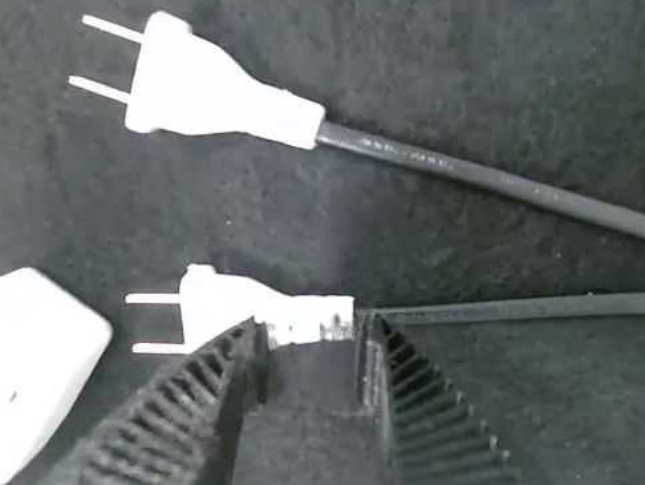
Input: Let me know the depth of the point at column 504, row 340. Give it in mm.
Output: 135 mm
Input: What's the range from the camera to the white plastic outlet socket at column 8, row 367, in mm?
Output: 142 mm
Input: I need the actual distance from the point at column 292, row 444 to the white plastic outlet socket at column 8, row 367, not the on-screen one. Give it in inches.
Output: 2.8 in
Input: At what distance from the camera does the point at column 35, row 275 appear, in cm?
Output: 15.1 cm
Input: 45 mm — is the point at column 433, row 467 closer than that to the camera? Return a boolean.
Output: False
